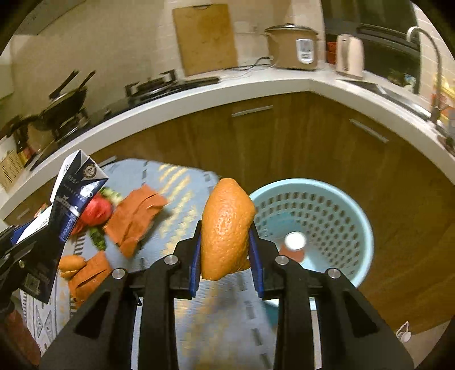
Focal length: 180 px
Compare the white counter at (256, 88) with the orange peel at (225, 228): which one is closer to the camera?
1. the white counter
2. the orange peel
2. the orange peel

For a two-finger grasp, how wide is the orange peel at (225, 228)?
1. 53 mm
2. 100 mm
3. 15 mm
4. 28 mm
4. 28 mm

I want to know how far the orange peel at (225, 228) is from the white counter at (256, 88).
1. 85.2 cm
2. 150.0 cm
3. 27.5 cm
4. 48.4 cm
4. 48.4 cm

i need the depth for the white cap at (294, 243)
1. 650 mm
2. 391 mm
2. 391 mm

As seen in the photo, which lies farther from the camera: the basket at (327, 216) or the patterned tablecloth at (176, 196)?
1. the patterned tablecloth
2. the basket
2. the basket

